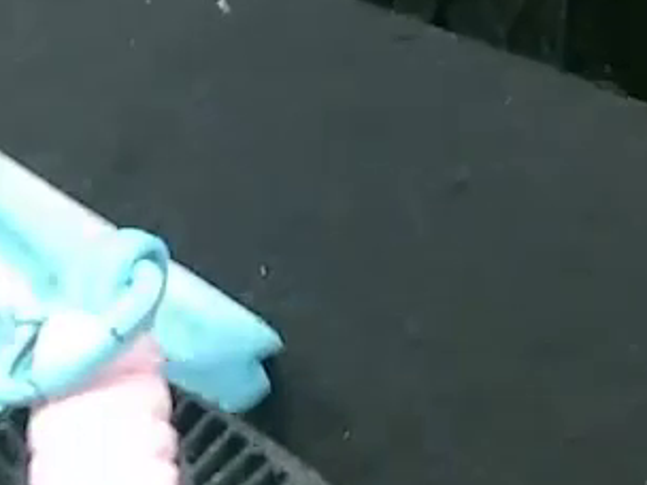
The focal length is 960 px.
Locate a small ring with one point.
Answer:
(120, 292)

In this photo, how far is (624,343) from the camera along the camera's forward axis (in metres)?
0.34

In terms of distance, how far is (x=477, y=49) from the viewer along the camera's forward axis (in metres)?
0.44

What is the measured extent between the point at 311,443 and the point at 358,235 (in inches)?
3.54

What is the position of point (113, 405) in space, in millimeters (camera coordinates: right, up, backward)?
(-27, -21, -121)

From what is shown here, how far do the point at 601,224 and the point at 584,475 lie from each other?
0.362 feet

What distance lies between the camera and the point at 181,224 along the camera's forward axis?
341 millimetres

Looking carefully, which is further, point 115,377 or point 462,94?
point 462,94

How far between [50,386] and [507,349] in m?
0.23

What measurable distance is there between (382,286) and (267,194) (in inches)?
2.24

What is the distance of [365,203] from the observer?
364mm

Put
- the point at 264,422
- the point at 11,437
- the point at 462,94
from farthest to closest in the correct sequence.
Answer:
the point at 462,94
the point at 264,422
the point at 11,437

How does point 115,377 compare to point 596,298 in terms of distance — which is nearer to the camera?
point 115,377

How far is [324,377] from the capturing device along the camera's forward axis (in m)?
0.31

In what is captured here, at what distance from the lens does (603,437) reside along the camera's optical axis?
311 mm

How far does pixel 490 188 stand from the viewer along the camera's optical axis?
379 mm

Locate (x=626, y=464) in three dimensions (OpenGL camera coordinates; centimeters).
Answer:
(9.1, -6.8, -30.6)

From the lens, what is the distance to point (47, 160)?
352 millimetres
